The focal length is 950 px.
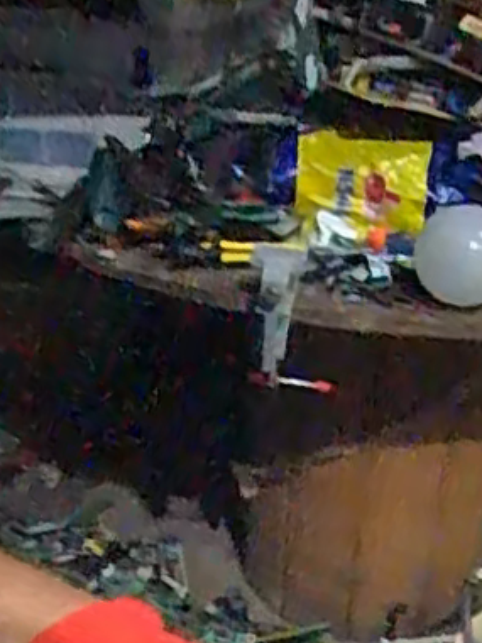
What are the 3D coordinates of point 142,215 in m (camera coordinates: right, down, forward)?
(-0.066, -0.071, 0.693)

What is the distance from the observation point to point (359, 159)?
0.71 metres

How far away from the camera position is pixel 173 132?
2.447 feet

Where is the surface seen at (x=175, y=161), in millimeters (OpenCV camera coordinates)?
(-47, -116, 741)

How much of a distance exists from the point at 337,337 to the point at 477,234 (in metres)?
0.11

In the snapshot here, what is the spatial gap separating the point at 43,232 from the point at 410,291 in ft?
0.97

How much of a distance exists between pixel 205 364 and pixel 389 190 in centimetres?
32.4

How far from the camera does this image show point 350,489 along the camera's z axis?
0.90 meters

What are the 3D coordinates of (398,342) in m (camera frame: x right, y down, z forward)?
(0.103, 0.014, 0.615)

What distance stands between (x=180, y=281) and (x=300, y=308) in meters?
0.09

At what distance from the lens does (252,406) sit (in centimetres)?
93.6

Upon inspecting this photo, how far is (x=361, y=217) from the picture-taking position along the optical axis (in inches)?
28.14

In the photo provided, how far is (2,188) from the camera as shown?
806mm

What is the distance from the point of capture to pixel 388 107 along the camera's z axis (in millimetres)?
692

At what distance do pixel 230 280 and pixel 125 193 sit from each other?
10.8cm

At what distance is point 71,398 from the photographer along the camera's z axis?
1.18 m

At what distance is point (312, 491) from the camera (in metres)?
0.92

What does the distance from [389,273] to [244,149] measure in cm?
16.9
